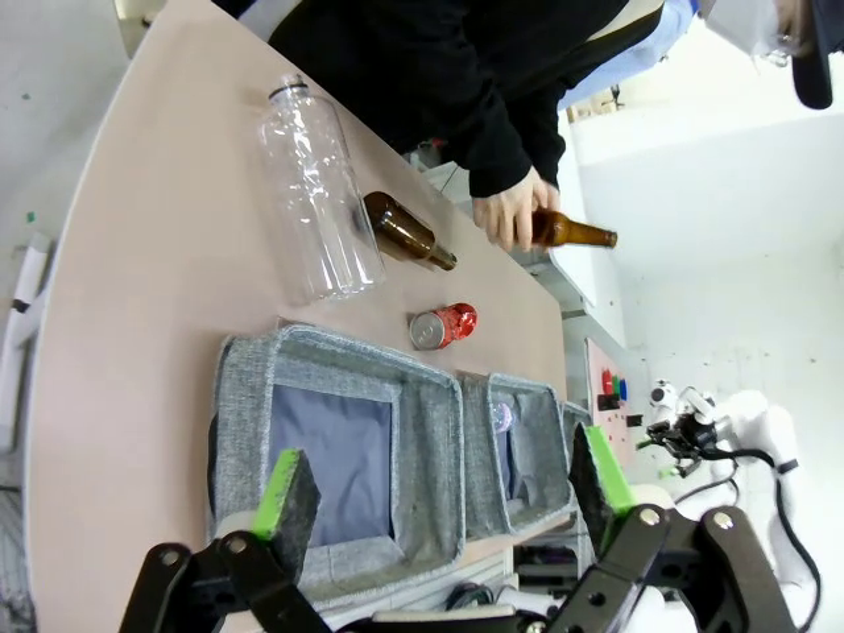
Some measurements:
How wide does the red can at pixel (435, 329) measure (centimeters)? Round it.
5 cm

